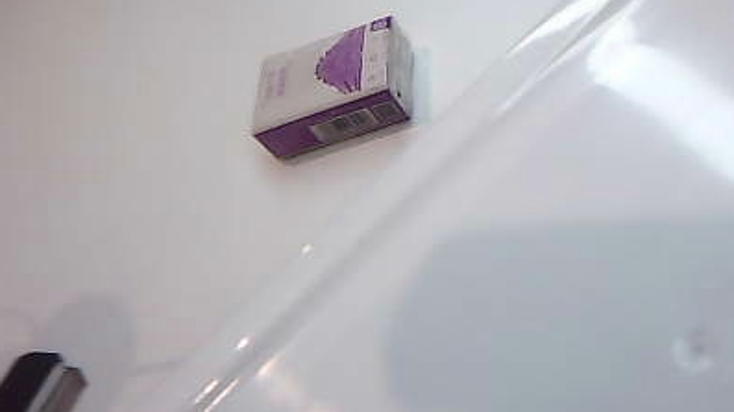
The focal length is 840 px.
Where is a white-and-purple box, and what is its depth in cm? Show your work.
Pixel: (337, 89)
Endpoints: (255, 114), (411, 62)
Span in the image = √((411 − 255)² + (114 − 62)²) = 164 px
True span ≈ 7.9 cm
Depth = focal length × true span / span in the image = 840 × 7.9 / 164 = 40.5 cm
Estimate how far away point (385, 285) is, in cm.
34.5
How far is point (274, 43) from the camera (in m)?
0.488
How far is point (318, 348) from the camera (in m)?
0.338
